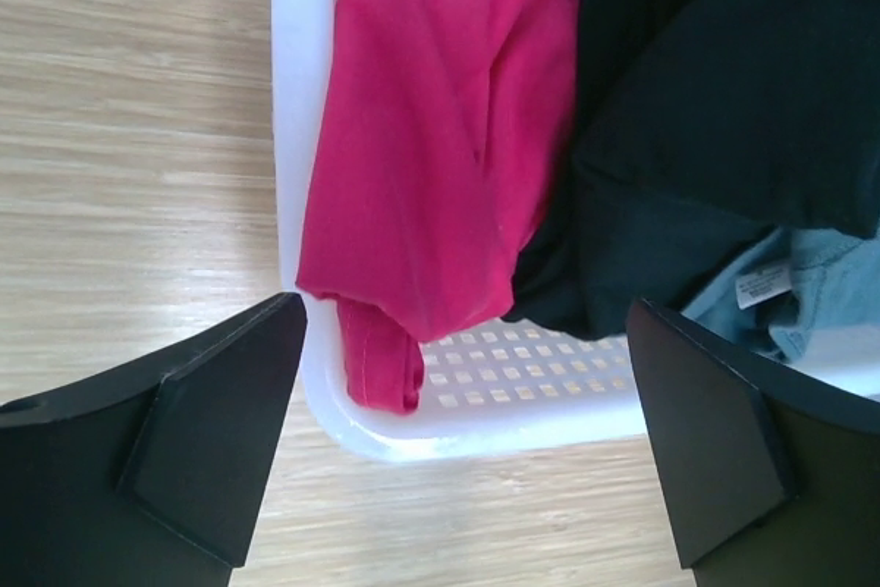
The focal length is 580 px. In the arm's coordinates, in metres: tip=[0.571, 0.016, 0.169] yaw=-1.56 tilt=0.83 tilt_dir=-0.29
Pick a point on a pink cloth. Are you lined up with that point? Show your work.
Pink cloth: pixel (448, 116)
Where the gripper would land, going straight down: (430, 282)
Gap right in the picture ≈ 0.007 m
Gap up in the picture ≈ 0.051 m
Picture right, in the arm's axes = (cos(yaw), sin(yaw)) = (cos(-1.56), sin(-1.56)) = (0.011, -1.000)
Picture up, in the arm's axes = (-sin(yaw), cos(yaw)) = (1.000, 0.011)
Move = gap right × picture right + gap up × picture up = 0.007 × (0.011, -1.000) + 0.051 × (1.000, 0.011) = (0.051, -0.006) m
Target = tip + move = (0.571, 0.016) + (0.051, -0.006) = (0.622, 0.010) m
Length of the move = √(0.051² + (-0.006)²) = 0.051 m
Lined up (within 0.02 m)? 0.051 ≥ 0.02, so no
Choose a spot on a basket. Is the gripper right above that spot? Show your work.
Basket: pixel (509, 388)
Where the gripper would land, going straight down: (430, 282)
Gap right in the picture ≈ 0.040 m
Gap up in the picture ≈ -0.049 m
Picture right, in the arm's axes = (cos(yaw), sin(yaw)) = (cos(-1.56), sin(-1.56)) = (0.011, -1.000)
Picture up, in the arm's axes = (-sin(yaw), cos(yaw)) = (1.000, 0.011)
Move = gap right × picture right + gap up × picture up = 0.040 × (0.011, -1.000) + (-0.049) × (1.000, 0.011) = (-0.049, -0.041) m
Target = tip + move = (0.571, 0.016) + (-0.049, -0.041) = (0.522, -0.025) m
Length of the move = √((-0.049)² + (-0.041)²) = 0.064 m
Lined up (within 0.02 m)? 0.064 ≥ 0.02, so no
